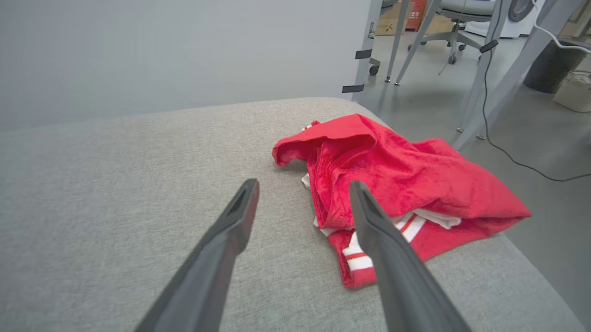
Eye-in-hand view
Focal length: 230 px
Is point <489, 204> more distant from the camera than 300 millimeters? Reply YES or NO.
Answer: NO
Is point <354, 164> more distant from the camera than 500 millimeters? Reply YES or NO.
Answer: NO
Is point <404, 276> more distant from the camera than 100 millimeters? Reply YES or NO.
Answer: NO
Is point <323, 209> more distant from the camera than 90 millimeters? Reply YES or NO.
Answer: YES
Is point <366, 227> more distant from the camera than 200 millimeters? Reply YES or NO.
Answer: NO
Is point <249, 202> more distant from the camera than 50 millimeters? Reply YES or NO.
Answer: YES
